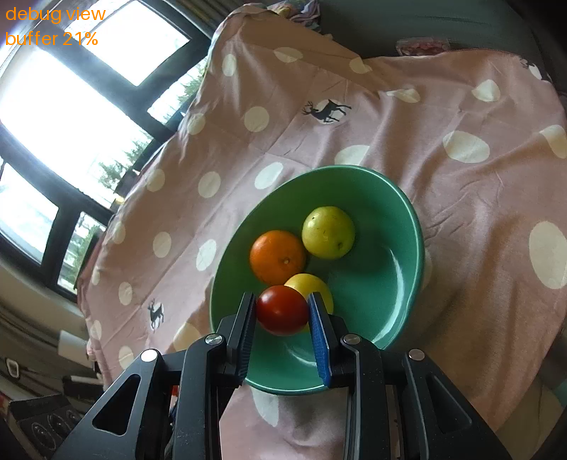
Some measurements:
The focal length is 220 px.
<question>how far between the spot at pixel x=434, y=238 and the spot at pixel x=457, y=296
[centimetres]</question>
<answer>The Euclidean distance from the spot at pixel x=434, y=238 to the spot at pixel x=457, y=296 measures 6.2 cm.</answer>
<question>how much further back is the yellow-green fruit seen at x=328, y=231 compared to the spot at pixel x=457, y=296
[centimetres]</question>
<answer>The difference in camera distance, the yellow-green fruit seen at x=328, y=231 minus the spot at pixel x=457, y=296, is 6.7 cm.</answer>
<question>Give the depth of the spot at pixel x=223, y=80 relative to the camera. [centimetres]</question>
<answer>The photo places the spot at pixel x=223, y=80 at a depth of 46.2 cm.</answer>
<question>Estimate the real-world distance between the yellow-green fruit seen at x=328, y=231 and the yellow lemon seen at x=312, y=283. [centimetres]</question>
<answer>distance from the yellow-green fruit seen at x=328, y=231 to the yellow lemon seen at x=312, y=283 is roughly 4.9 cm</answer>
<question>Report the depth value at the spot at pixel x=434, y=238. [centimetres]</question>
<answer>The distance from the camera to the spot at pixel x=434, y=238 is 17.1 cm.</answer>
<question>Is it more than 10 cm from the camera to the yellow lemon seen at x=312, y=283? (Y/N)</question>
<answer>Y.</answer>
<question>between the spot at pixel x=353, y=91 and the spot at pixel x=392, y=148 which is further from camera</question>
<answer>Of the spot at pixel x=353, y=91 and the spot at pixel x=392, y=148, the one farther from the camera is the spot at pixel x=353, y=91.</answer>
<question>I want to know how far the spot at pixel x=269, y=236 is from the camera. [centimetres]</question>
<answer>The estimated depth of the spot at pixel x=269, y=236 from the camera is 23.3 cm.</answer>
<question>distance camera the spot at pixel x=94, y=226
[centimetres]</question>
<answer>The spot at pixel x=94, y=226 sits 94.8 cm from the camera.</answer>
